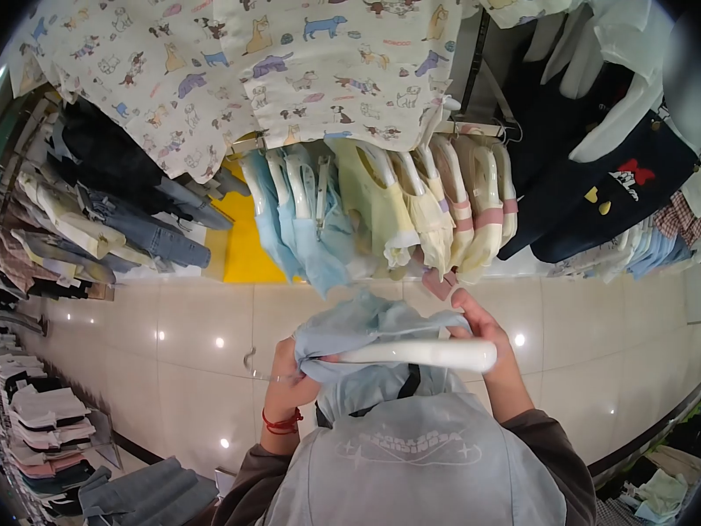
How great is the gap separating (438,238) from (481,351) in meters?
0.272

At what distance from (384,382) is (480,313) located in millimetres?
217

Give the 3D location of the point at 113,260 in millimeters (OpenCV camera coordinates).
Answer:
(-1051, -27, 851)

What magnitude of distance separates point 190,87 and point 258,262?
1239 millimetres

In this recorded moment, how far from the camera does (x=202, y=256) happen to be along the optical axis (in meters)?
0.668

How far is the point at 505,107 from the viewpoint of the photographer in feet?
1.269

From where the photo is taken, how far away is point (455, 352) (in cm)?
25.9

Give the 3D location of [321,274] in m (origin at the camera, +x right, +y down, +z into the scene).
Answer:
(-0.065, 0.026, 0.592)

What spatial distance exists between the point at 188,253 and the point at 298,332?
0.544 metres

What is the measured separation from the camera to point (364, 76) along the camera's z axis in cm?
19.3

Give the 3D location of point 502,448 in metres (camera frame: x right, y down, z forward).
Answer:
(0.151, 0.179, 0.186)

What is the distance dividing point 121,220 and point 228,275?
973 mm

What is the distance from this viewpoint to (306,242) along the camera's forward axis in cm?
50.9

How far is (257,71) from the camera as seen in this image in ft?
0.583

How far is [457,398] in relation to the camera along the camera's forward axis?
0.944 ft

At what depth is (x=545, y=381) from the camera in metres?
1.136

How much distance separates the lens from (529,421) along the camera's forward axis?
10.61 inches
